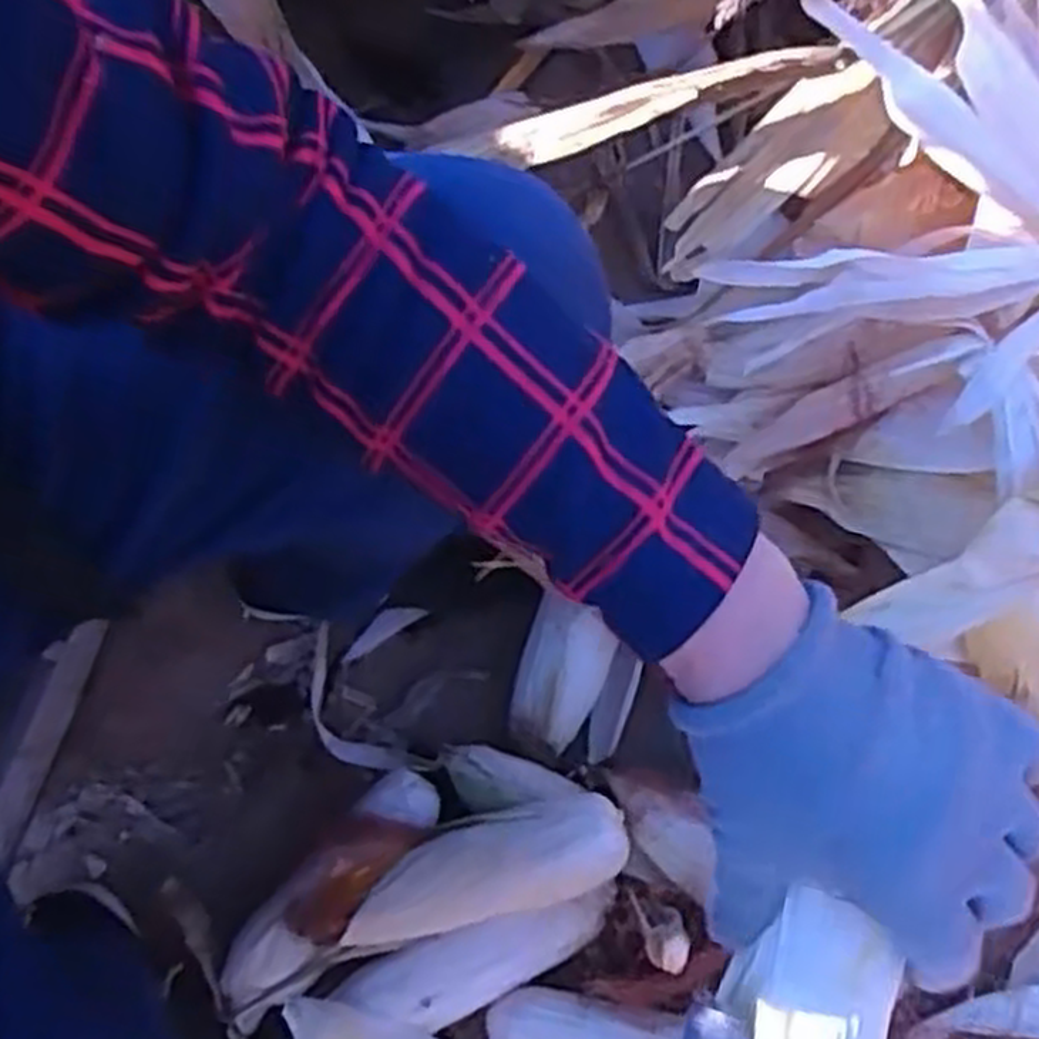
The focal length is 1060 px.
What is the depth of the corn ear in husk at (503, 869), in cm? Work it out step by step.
Edges: (350, 919), (630, 849)
Physical span ≈ 17.4 cm
Span in the image = √((630 − 350)² + (919 − 849)²) = 289 px
Depth = focal length × physical span ÷ span in the image = 1060 × 17.4 ÷ 289 = 63.8 cm
